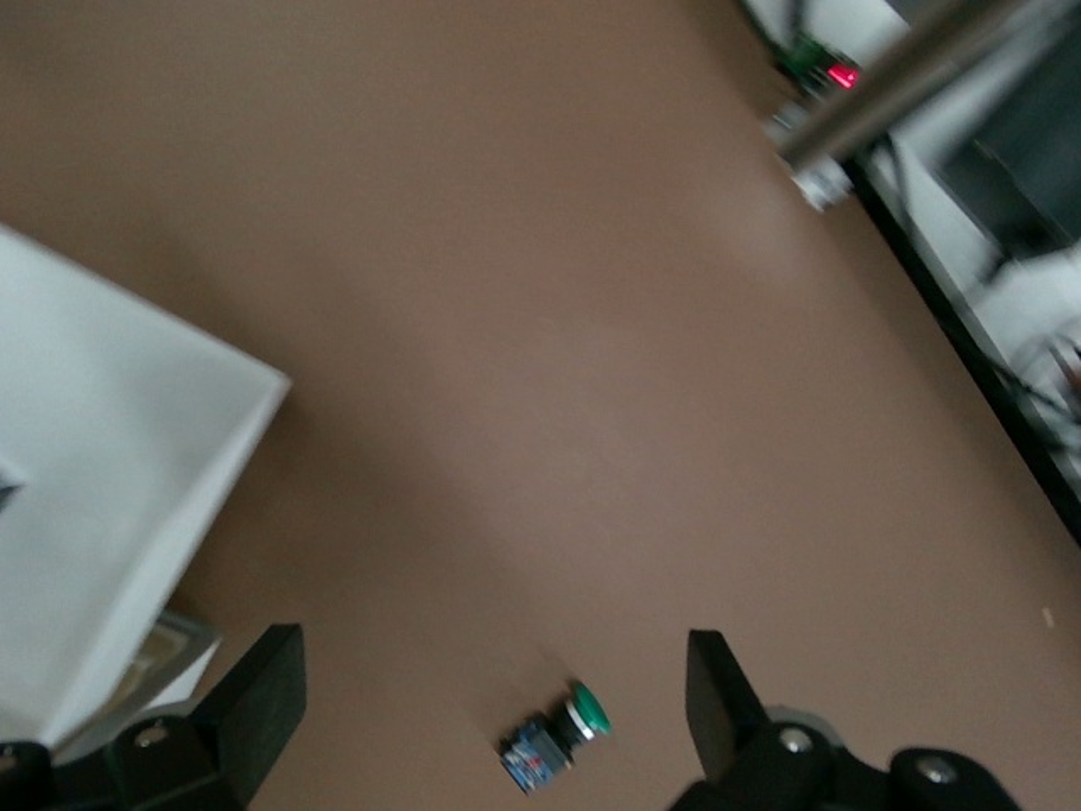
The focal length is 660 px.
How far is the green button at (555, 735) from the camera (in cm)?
47.3
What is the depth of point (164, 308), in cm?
47.0
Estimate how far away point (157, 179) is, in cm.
47.0
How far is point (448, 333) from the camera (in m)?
0.492
